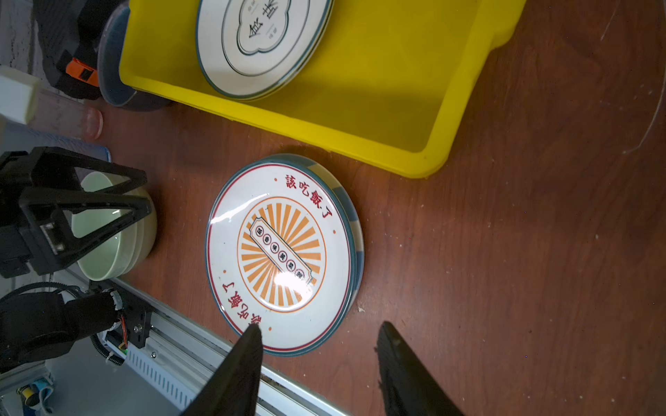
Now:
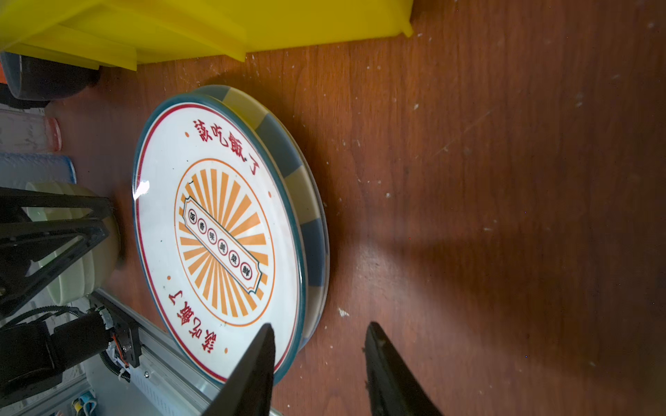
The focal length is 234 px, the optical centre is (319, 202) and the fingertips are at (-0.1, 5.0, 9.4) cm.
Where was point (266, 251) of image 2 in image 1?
[319, 264]
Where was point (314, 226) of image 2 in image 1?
[360, 255]
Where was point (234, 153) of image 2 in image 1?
[311, 201]
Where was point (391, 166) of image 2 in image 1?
[404, 231]
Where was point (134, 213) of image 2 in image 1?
[208, 217]
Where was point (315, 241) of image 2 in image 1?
[359, 263]
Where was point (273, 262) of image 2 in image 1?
[323, 272]
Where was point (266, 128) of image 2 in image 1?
[339, 193]
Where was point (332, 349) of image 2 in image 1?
[348, 333]
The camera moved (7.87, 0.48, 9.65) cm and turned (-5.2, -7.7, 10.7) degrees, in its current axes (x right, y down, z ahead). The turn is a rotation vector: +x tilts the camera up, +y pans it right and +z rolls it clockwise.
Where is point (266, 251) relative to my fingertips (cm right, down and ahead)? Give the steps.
In image 1: (319, 264)
Lens distortion: small
Without the rotation = (319, 264) rotated by (5.2, 7.7, -10.7) degrees = (360, 238)
Disparity in x = 360 − 266 = 94 px
Pixels from centre = 360 − 319 = 41 px
Depth = (focal length × move right − pixels from centre × move ahead) ÷ disparity = (234 × 7.87 − 41 × 9.65) ÷ 94 = (1841.58 − 395.65) ÷ 94 = 1445.93 ÷ 94 = 15.4 cm
Right of the camera ≈ -3.5 cm
Down from the camera ≈ 3.0 cm
From the fingertips = (right, down, depth) − fingertips = (-3.5, 3.0, 15.4) − (-0.1, 5.0, 9.4) = (-3.4, -2.0, 6.0) cm
Between the fingers? no
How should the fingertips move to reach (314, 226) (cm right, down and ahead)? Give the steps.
In image 1: (360, 255)
Lens distortion: small
Without the rotation = (360, 255) rotated by (5.2, 7.7, -10.7) degrees = (400, 223)
Disparity in x = 400 − 314 = 86 px
Pixels from centre = 400 − 319 = 81 px
Depth = (focal length × move right − pixels from centre × move ahead) ÷ disparity = (234 × 7.87 − 81 × 9.65) ÷ 86 = (1841.58 − 781.65) ÷ 86 = 1059.93 ÷ 86 = 12.3 cm
Right of the camera = (x − centre x) × depth ÷ focal length = (314 − 319) × 12.3 ÷ 234 = -0.3 cm
Down from the camera = (y − centre y) × depth ÷ focal length = (226 − 202) × 12.3 ÷ 234 = 1.3 cm
From the fingertips = (right, down, depth) − fingertips = (-0.3, 1.3, 12.3) − (-0.1, 5.0, 9.4) = (-0.2, -3.7, 2.9) cm
Between the fingers? no
